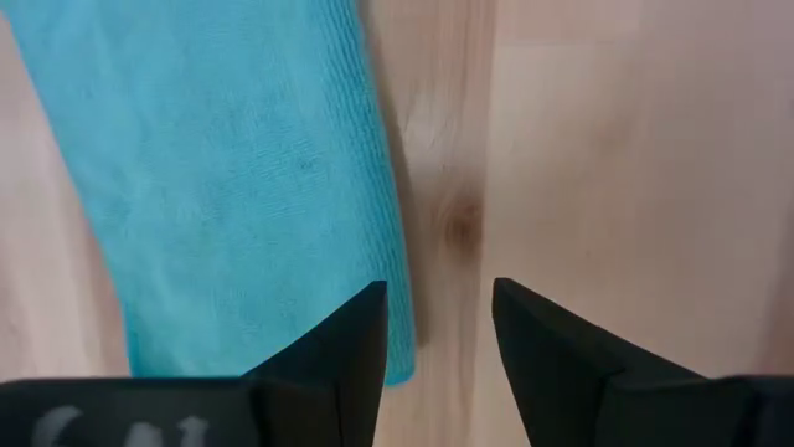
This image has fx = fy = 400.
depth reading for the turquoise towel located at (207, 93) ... 160 mm
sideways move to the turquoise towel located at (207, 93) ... left by 88 mm
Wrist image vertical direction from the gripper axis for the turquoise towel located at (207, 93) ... up
